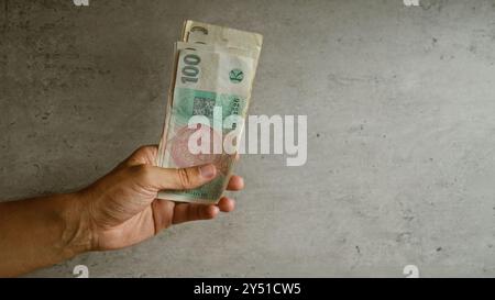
1. 100 millimeters wide hole, the green banknote at pixel (208, 104) pass or not
Yes.
2. How much distance separates the camera from the green banknote at pixel (208, 104)? (in mm)
561 millimeters.
3. Estimate the actual length of the green banknote at pixel (208, 104). (in mm)
150 millimeters.
